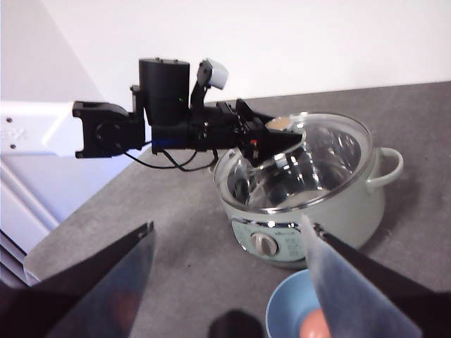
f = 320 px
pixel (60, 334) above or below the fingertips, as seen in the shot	Below
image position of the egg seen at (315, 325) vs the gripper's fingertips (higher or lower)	Lower
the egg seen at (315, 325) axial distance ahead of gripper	6.3 in
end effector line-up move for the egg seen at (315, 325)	Right 3.8 in, then down 9.0 in
